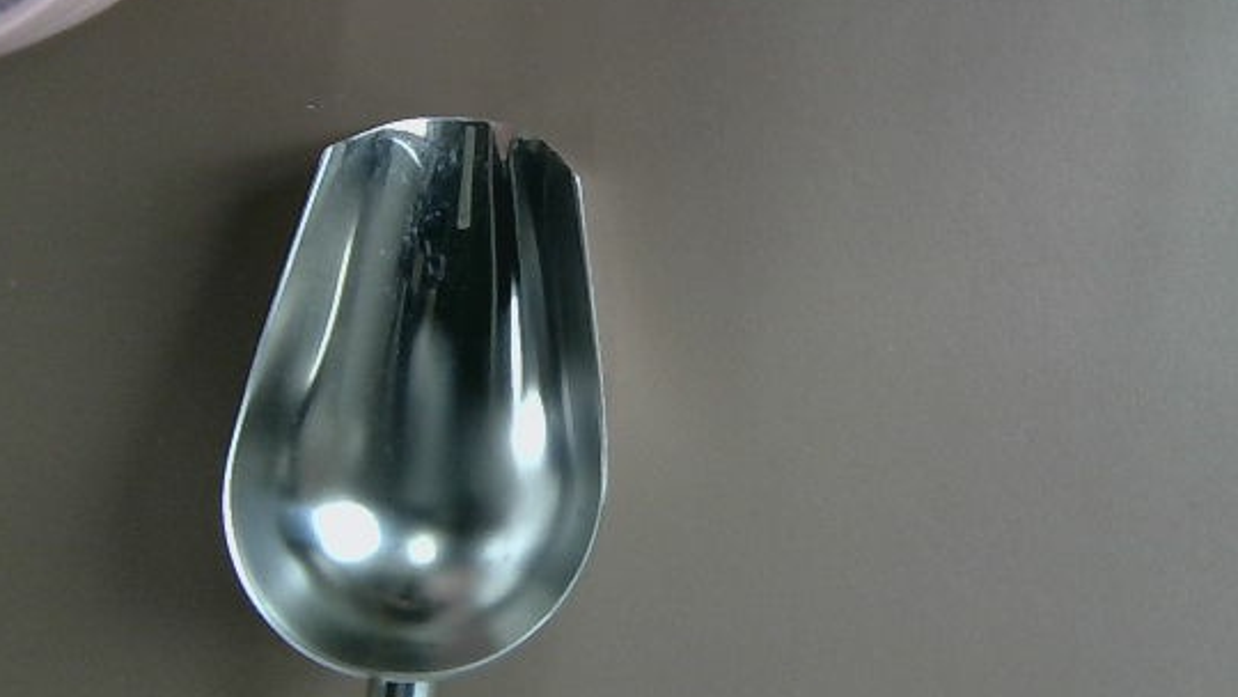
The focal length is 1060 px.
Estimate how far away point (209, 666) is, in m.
0.319
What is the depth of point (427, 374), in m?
0.292
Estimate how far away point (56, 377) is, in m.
0.310
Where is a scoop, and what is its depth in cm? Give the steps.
Pixel: (416, 475)
Edge pixels: (359, 674), (511, 141)
Size in pixels = √((511 − 359)² + (674 − 141)²) = 554 px
Physical size ≈ 14.8 cm
Distance from the camera = focal length × physical size / size in pixels = 1060 × 14.8 / 554 = 28.3 cm
